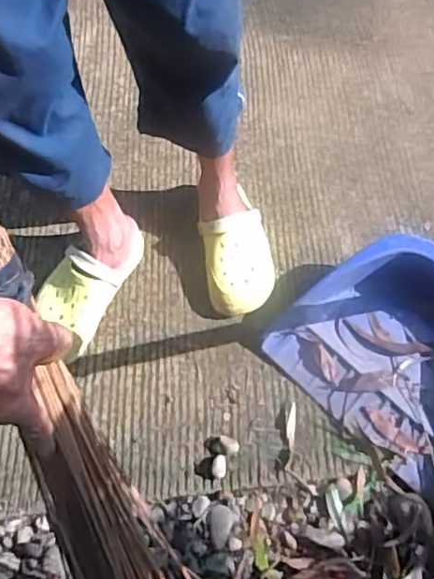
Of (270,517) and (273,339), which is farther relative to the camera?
(273,339)

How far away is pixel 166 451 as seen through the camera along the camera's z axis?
0.86 metres

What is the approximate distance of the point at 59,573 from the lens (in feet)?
2.58

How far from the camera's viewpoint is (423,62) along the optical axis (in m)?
1.22

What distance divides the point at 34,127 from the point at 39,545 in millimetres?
526

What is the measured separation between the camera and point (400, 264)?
3.222ft

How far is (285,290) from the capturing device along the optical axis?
3.092 ft

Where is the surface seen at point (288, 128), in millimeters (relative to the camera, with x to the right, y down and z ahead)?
(138, -314, 1135)

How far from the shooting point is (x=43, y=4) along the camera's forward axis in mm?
531

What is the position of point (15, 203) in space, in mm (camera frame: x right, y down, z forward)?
(-351, -152, 1014)

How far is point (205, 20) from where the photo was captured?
59.4 centimetres

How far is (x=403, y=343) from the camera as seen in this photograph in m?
0.93

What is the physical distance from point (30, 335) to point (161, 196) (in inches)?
26.52

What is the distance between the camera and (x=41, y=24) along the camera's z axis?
0.53m

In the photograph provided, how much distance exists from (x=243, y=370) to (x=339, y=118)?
0.55 metres

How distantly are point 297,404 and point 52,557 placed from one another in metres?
0.38

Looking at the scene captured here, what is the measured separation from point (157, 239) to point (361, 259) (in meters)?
0.33

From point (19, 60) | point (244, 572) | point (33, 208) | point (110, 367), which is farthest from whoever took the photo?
point (33, 208)

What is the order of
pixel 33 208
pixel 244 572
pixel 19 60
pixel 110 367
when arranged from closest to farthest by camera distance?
pixel 19 60 → pixel 244 572 → pixel 110 367 → pixel 33 208

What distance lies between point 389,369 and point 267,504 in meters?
0.26

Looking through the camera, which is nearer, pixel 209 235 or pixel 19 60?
pixel 19 60

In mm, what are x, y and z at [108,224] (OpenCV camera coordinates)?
(-159, -98, 865)

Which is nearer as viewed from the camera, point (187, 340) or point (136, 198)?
point (187, 340)
